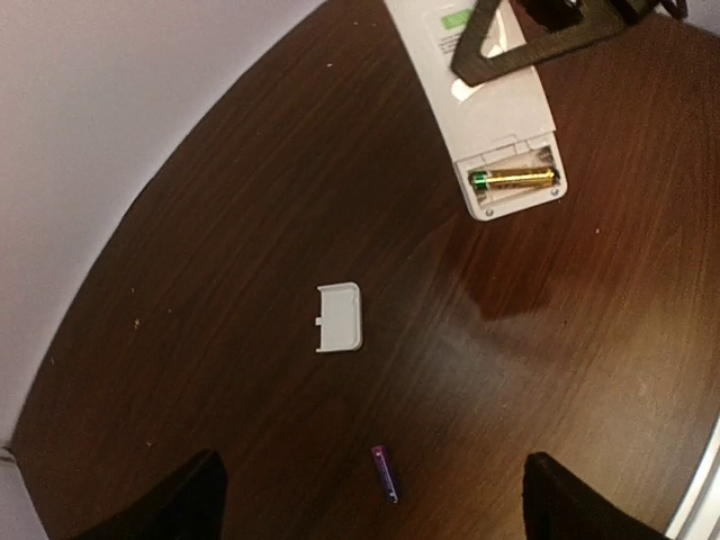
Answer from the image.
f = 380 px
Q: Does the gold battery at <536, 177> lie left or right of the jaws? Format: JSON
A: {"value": "right"}
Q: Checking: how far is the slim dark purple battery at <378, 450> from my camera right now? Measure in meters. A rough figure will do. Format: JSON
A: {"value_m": 0.25}
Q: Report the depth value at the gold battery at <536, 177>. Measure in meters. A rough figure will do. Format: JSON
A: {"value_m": 0.17}
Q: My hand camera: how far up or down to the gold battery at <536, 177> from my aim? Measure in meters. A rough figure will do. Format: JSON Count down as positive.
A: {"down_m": -0.06}
